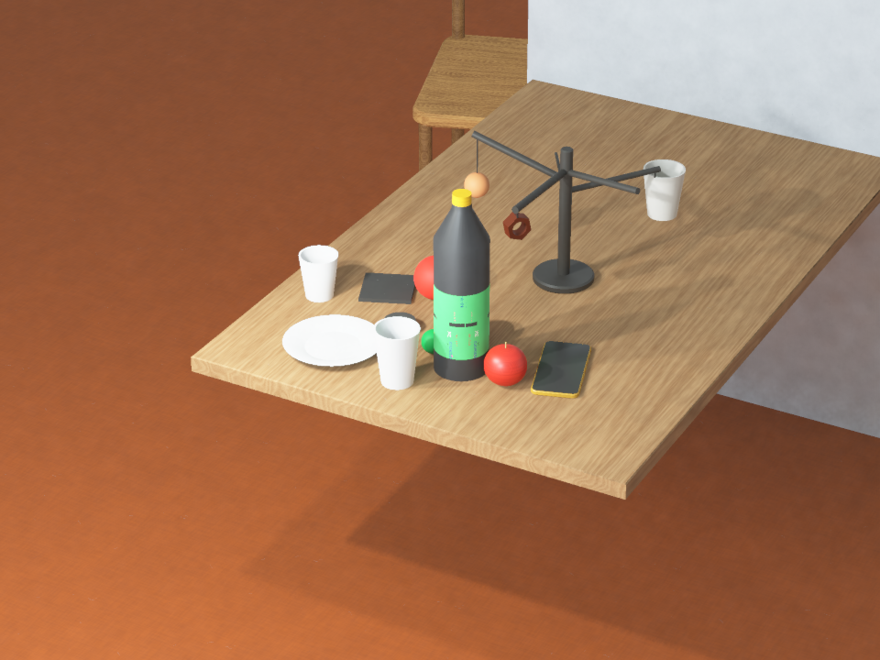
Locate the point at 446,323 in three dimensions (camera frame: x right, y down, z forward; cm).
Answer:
(1.1, -1.1, 391.5)

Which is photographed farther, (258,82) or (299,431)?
(258,82)

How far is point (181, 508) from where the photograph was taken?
15.484 feet

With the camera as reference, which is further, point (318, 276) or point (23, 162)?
point (23, 162)

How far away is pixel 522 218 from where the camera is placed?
13.244 ft

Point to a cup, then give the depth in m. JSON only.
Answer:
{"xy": [397, 351], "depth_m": 3.895}

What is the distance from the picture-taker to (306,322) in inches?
161.24

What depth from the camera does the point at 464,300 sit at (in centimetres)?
388.7

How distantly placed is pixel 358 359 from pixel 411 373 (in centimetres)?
10.4

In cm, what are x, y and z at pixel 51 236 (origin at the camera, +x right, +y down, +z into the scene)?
(-87.4, -21.2, 565.6)

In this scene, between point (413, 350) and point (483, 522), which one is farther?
point (483, 522)

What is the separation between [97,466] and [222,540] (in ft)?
1.18

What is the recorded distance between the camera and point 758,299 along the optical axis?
4.19 meters

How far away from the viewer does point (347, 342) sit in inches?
159.81

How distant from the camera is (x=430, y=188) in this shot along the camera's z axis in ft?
14.89

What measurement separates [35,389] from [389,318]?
1.37 metres

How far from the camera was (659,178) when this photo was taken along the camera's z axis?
421.7cm

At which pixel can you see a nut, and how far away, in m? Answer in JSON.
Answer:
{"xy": [522, 228], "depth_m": 4.059}

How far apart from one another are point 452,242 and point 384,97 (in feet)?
8.16
